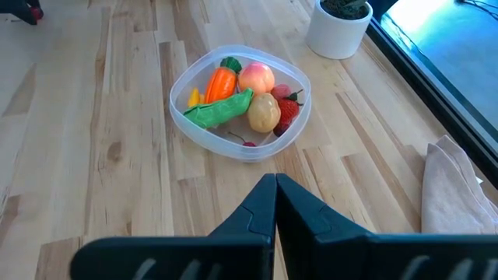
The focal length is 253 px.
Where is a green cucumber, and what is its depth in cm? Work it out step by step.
Position in the image: (219, 111)
Edges: (188, 121), (251, 101)
Size in the image = sqrt((251 - 188)^2 + (121 - 101)^2) = 66 px
Actual size ≈ 8.7 cm
Depth = focal length * actual size / size in the image = 253 * 8.7 / 66 = 33.4 cm
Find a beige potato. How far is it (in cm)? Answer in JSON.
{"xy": [263, 111], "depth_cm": 33.8}
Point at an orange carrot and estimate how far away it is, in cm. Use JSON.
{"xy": [220, 82], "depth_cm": 35.3}
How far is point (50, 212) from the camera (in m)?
0.278
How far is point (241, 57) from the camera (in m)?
0.395
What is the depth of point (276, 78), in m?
0.391
